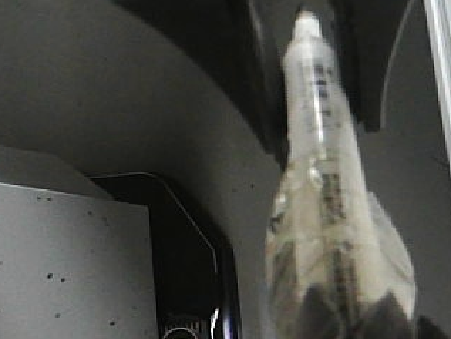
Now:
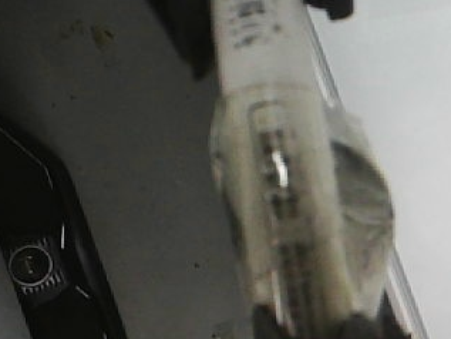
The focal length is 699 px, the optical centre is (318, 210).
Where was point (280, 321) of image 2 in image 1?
moved
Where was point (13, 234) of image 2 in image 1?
[172, 312]
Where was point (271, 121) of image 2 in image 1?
moved
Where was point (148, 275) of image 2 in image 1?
out of view
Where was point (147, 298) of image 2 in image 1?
out of view
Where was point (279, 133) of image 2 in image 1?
moved
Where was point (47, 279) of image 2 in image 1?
out of view
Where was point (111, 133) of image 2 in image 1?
hidden
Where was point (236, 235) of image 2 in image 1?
moved
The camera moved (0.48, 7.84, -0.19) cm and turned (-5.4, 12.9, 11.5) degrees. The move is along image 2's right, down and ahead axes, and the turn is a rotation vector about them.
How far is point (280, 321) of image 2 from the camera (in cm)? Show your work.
Same point in image 1: it moved, so can't triangulate
Depth by eye ≈ 10.3 cm
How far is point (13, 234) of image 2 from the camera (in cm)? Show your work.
Same point in image 1: (172, 312)
Lens distortion: small
Corrected for the turn = (172, 312) rotated by (5.4, -12.9, -11.5) degrees = (19, 296)
Shift in y = 296 - 234 = 62 px
Pixels from centre = 296 - 210 = 86 px
Depth = (focal length · move down - pixels from centre · move ahead) / shift = (699 · 7.84 - 86 · (-0.19)) / 62 = (5480.16 - (-16.34)) / 62 = 5496.5 / 62 = 88.7 cm
